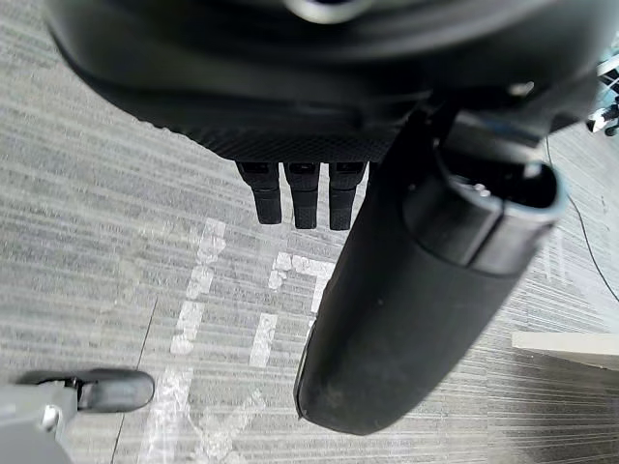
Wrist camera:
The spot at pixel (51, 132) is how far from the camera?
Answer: Approx. 48.9 cm
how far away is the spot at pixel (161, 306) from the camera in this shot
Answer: Approx. 52.8 cm
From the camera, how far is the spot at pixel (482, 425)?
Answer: Approx. 83.6 cm
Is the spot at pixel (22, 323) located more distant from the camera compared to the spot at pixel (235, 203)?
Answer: No
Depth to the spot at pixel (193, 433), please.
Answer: Approx. 52.4 cm
